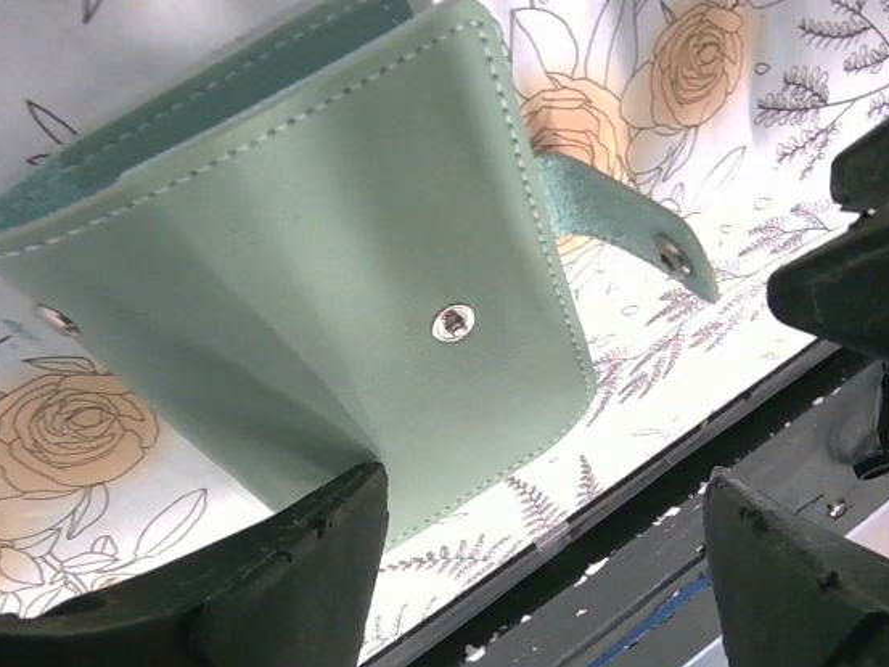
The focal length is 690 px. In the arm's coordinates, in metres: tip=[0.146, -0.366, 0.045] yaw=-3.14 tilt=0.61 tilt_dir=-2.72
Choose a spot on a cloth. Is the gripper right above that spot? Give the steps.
Cloth: at (42, 491)
Spot straight below the gripper: (496, 432)
Gap right in the picture ≈ -0.087 m
Gap up in the picture ≈ 0.012 m (as if seen from straight overhead; perspective puts the point's pixel below the landing spot)
Picture right, in the arm's axes = (cos(yaw), sin(yaw)) = (cos(-3.14), sin(-3.14)) = (-1.000, -0.002)
Picture up, in the arm's axes = (-sin(yaw), cos(yaw)) = (0.002, -1.000)
Move = gap right * picture right + gap up * picture up = -0.087 * (-1.000, -0.002) + 0.012 * (0.002, -1.000) = (0.087, -0.012) m
Target = tip + move = (0.146, -0.366) + (0.087, -0.012) = (0.233, -0.378) m
Distance to move = sqrt(0.087^2 + (-0.012)^2) = 0.088 m
Lined up (within 0.02 m)? 0.088 >= 0.02, so no
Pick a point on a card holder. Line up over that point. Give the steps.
Card holder: at (283, 240)
Spot straight below the gripper: (496, 432)
Gap right in the picture ≈ -0.038 m
Gap up in the picture ≈ 0.058 m
Picture right, in the arm's axes = (cos(yaw), sin(yaw)) = (cos(-3.14), sin(-3.14)) = (-1.000, -0.002)
Picture up, in the arm's axes = (-sin(yaw), cos(yaw)) = (0.002, -1.000)
Move = gap right * picture right + gap up * picture up = -0.038 * (-1.000, -0.002) + 0.058 * (0.002, -1.000) = (0.038, -0.058) m
Target = tip + move = (0.146, -0.366) + (0.038, -0.058) = (0.184, -0.424) m
Distance to move = sqrt(0.038^2 + (-0.058)^2) = 0.069 m
Lined up before moving (within 0.02 m)? 0.069 >= 0.02, so no
